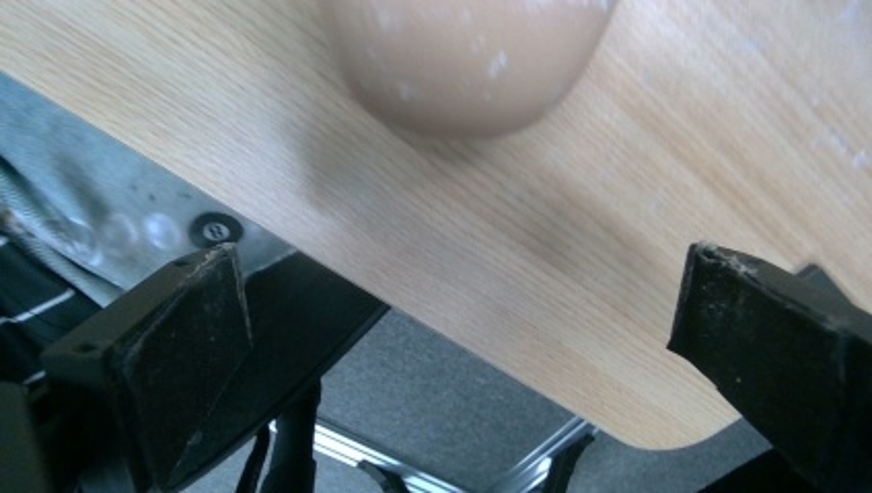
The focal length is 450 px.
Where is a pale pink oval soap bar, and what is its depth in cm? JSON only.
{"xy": [461, 66], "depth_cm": 8.0}
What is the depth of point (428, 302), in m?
0.134
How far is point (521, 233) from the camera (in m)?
0.124
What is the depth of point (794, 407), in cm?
6.6
